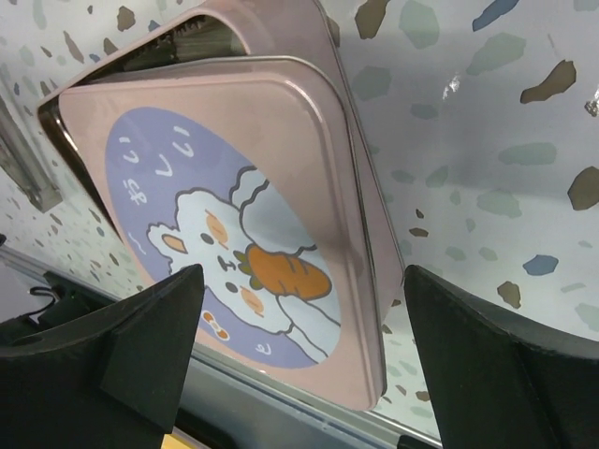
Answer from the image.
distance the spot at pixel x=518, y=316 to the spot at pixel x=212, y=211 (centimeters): 12.9
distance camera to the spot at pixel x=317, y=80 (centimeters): 11.1
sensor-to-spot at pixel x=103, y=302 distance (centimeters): 54.4
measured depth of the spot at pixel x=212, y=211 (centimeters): 17.2
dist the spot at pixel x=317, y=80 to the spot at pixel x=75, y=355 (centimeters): 9.3
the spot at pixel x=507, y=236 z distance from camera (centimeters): 17.8
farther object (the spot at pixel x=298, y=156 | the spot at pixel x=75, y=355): spot at pixel x=298, y=156
